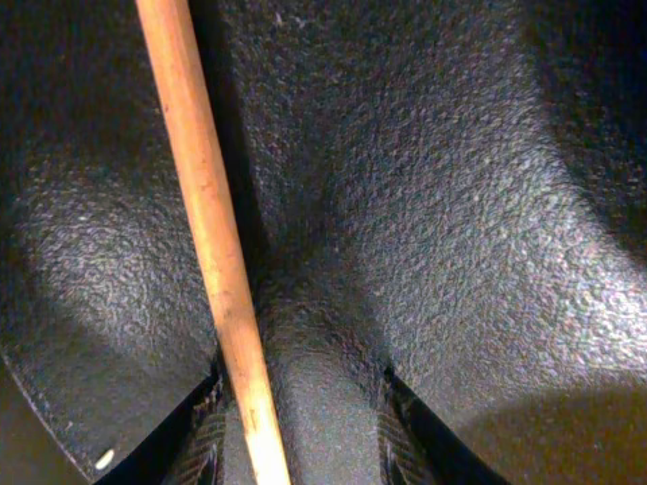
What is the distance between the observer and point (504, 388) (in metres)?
0.10

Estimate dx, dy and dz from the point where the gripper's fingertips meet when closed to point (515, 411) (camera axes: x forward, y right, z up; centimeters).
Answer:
(0.5, 4.8, -0.4)

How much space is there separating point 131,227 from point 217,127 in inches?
0.96

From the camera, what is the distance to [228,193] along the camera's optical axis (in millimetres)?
73

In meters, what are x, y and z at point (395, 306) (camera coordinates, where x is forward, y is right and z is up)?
(0.086, 0.014, -0.012)

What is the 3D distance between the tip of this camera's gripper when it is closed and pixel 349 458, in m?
0.03

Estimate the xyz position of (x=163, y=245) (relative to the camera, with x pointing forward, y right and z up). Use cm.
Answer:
(7.8, -2.9, -0.1)

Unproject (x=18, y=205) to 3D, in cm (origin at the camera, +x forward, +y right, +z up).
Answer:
(7.3, -5.3, 0.6)

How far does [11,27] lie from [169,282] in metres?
0.05

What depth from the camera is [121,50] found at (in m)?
0.06

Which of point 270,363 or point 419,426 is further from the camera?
point 270,363

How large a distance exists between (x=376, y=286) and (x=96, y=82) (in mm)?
58

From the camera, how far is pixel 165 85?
0.207 feet

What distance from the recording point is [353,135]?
70 mm

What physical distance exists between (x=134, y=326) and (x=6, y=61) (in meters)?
0.05

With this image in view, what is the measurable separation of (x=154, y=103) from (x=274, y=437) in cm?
7.2

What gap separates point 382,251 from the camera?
80 mm

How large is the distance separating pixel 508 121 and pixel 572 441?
80 millimetres

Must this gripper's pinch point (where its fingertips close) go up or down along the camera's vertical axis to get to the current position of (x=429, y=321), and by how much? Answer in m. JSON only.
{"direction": "up", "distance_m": 0.018}

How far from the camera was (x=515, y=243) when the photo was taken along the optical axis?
8.0 cm

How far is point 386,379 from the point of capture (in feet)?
0.29

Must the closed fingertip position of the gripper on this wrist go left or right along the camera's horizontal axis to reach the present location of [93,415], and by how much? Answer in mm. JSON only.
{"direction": "left", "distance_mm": 47}

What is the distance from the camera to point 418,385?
0.10 m

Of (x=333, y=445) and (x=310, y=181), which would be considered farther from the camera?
(x=333, y=445)

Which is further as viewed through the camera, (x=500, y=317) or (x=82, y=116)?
(x=500, y=317)
